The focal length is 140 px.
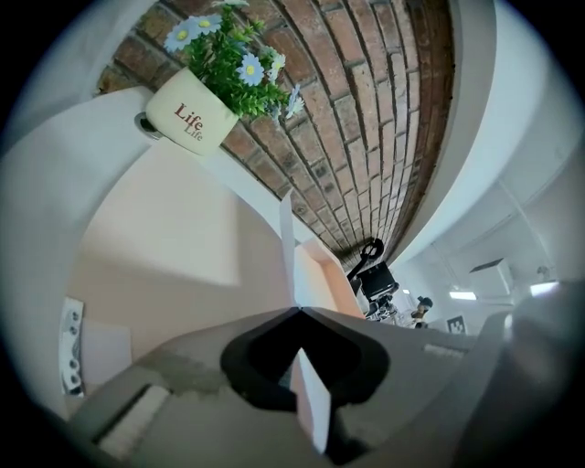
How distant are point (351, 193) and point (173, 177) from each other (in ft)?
1.690

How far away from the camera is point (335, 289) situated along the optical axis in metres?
0.411

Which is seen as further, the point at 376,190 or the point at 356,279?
the point at 356,279

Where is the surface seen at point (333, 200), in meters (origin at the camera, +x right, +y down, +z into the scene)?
(0.139, -0.129, 0.491)

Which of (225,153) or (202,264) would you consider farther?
(225,153)

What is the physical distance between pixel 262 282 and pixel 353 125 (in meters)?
0.392

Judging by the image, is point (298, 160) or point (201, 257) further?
point (298, 160)

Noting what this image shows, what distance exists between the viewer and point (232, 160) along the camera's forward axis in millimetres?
253

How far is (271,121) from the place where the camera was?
22.6cm

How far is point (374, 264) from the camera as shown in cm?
178.5

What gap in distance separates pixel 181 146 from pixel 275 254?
0.217 m

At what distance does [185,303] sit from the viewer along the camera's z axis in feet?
0.269

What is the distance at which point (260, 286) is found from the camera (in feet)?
0.541

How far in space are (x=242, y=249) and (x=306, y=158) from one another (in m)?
0.277

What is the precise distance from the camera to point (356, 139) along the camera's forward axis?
0.306m

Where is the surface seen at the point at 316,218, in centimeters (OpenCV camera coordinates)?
(8.6, -7.1, 54.9)

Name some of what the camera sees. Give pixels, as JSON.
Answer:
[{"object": "sheet", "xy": [285, 247]}]

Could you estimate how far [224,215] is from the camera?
168 millimetres
